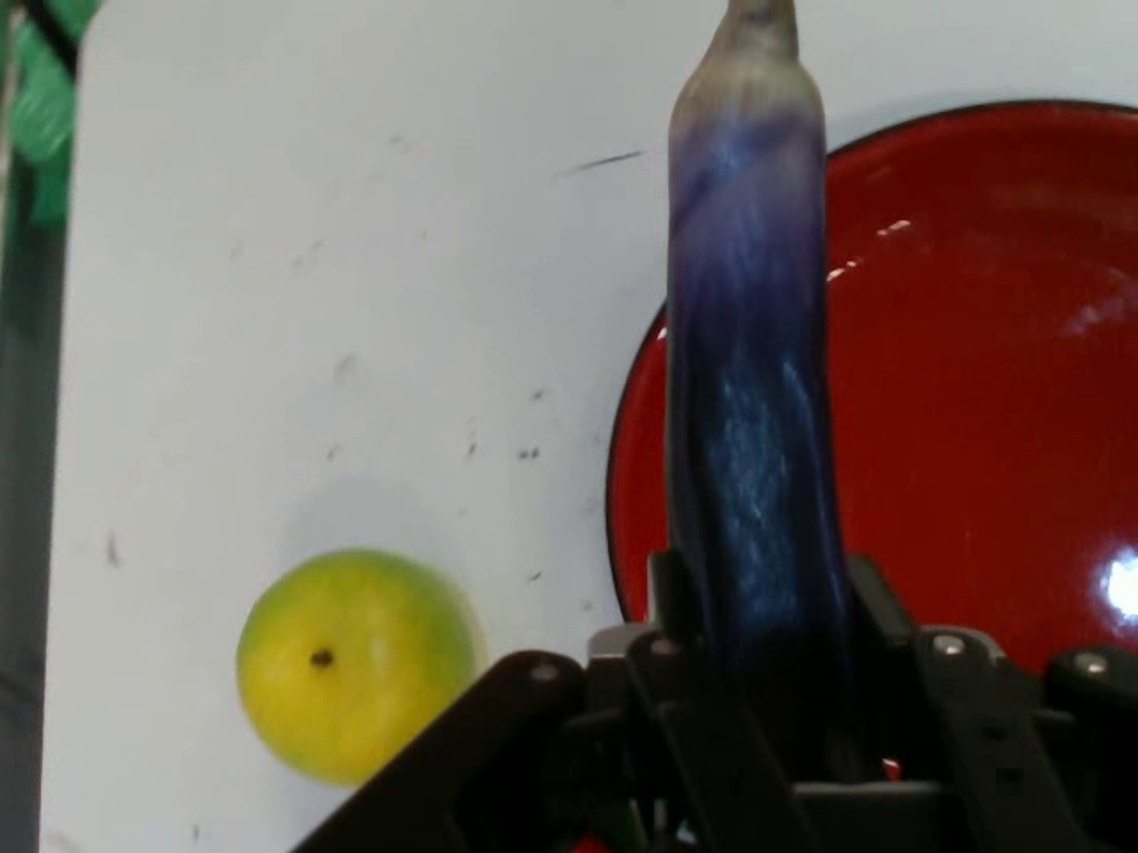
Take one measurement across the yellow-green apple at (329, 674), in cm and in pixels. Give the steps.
True size: about 8.1 cm
Endpoints: (261, 738), (437, 574)
Size in pixels = sqrt((437 - 261)^2 + (738 - 574)^2) = 241 px
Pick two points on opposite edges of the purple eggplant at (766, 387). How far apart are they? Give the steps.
True size: about 2.3 cm
Endpoints: (669, 394), (825, 384)
Size in pixels = sqrt((825 - 669)^2 + (394 - 384)^2) = 156 px
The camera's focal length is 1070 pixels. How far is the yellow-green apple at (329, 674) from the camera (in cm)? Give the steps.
Depth = focal length * true size / size in pixels = 1070 * 8.1 / 241 = 36.0 cm
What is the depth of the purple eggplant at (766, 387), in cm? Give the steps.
Depth = focal length * true size / size in pixels = 1070 * 2.3 / 156 = 15.8 cm
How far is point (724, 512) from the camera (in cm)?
15.4
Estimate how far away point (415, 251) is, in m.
0.466
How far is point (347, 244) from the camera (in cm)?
48.2
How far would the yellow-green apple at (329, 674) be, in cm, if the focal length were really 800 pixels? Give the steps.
Depth = focal length * true size / size in pixels = 800 * 8.1 / 241 = 26.9 cm
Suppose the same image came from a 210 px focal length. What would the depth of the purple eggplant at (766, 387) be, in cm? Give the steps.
Depth = focal length * true size / size in pixels = 210 * 2.3 / 156 = 3.1 cm
